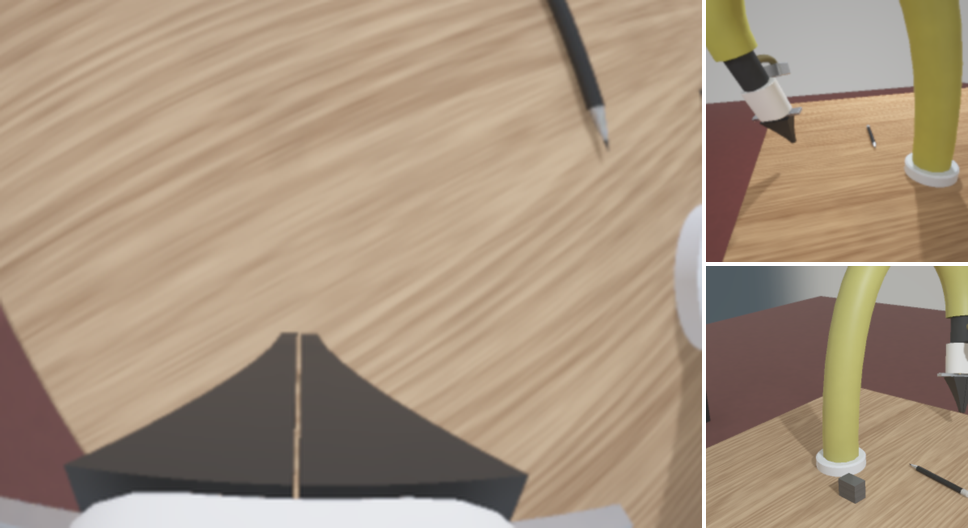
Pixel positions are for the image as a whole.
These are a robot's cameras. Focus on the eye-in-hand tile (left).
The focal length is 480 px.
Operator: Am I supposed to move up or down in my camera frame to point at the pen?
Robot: up
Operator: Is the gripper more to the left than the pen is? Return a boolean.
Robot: True
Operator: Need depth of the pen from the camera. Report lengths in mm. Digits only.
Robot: 188
